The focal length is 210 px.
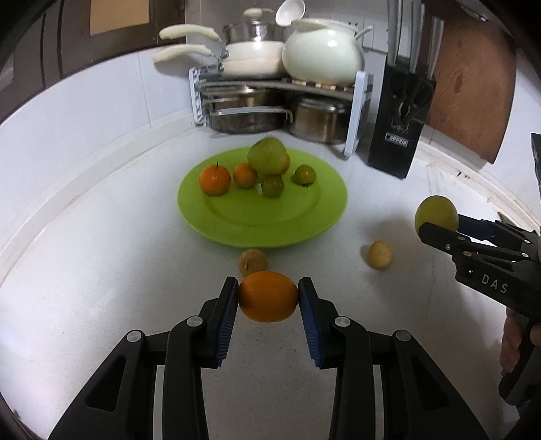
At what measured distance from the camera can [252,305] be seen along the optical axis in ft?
0.35

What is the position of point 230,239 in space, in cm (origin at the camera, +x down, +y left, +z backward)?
(1.0, 3.6, -19.8)

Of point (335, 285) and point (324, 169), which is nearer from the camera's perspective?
point (335, 285)

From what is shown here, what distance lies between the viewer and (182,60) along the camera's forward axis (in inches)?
13.89

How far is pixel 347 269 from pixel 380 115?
27.5cm

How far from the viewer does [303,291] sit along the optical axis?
106 mm

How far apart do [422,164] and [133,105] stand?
26.85 inches

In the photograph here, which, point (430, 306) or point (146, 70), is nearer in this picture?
point (430, 306)

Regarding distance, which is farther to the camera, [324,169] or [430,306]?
[324,169]

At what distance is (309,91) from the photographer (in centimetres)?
29.4

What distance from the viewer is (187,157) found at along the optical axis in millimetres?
364

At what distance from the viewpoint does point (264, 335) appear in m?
0.15

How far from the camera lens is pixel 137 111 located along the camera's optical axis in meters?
0.34

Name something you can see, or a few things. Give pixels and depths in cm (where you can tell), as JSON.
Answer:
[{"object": "black knife block", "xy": [399, 132], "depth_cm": 27.7}, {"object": "rack", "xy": [277, 84], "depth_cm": 31.4}, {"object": "green plate", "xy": [263, 223], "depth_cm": 23.1}, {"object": "wooden board", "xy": [473, 84]}]

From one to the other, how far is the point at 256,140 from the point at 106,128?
1.104 feet

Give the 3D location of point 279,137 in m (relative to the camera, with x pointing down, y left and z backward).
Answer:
(-0.199, -0.024, -0.422)

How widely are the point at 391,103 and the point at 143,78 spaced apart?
0.50 m

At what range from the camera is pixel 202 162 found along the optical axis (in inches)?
11.87
